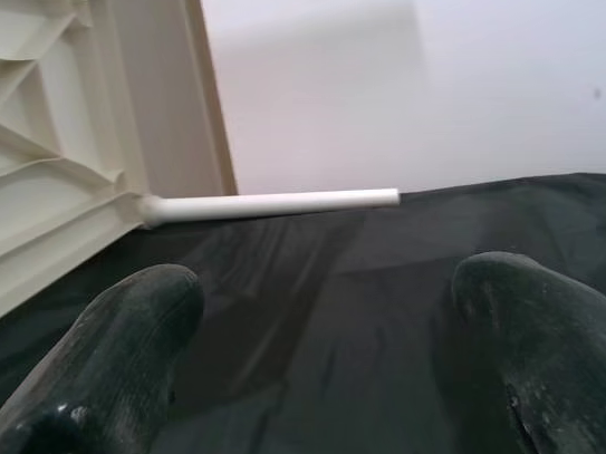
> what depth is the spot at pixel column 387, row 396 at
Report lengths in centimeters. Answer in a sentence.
Along the camera's viewing axis, the spot at pixel column 387, row 396 is 30.4 cm out.
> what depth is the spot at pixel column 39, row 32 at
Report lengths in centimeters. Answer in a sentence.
Along the camera's viewing axis, the spot at pixel column 39, row 32 is 48.9 cm out.
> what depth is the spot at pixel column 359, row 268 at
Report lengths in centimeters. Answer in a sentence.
Along the camera's viewing axis, the spot at pixel column 359, row 268 is 51.5 cm out.
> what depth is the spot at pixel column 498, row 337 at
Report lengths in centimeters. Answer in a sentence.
Along the camera's viewing axis, the spot at pixel column 498, row 337 is 8.4 cm out.
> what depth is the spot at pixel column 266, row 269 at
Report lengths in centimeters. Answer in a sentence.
Along the camera's viewing axis, the spot at pixel column 266, row 269 is 56.7 cm out.
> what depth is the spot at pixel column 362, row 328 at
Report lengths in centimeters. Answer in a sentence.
Along the camera's viewing axis, the spot at pixel column 362, row 328 is 39.9 cm out.
